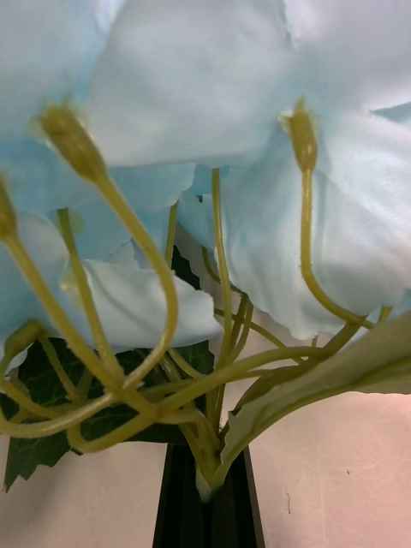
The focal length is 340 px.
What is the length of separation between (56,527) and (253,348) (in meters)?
0.095

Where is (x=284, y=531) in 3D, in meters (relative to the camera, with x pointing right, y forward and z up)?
(0.029, 0.117, -0.090)

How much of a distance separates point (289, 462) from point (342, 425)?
0.92 inches

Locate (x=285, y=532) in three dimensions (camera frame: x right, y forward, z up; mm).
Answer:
(30, 117, -91)

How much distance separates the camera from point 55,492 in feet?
0.394

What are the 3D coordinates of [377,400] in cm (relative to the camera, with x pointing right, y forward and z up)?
(6.3, 12.0, -4.5)

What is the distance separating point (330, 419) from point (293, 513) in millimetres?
35

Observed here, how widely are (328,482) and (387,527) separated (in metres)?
0.025

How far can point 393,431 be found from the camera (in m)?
0.119

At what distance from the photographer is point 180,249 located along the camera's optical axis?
0.125m

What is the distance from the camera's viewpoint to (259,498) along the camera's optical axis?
11.8 cm

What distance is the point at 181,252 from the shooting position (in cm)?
12.5

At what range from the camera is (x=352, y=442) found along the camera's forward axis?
0.391 ft

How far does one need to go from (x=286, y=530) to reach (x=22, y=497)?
9.5 centimetres

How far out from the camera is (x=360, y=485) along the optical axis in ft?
0.386

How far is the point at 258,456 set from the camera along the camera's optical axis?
0.119m

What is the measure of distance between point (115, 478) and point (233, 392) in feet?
0.173

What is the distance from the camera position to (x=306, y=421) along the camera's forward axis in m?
0.120
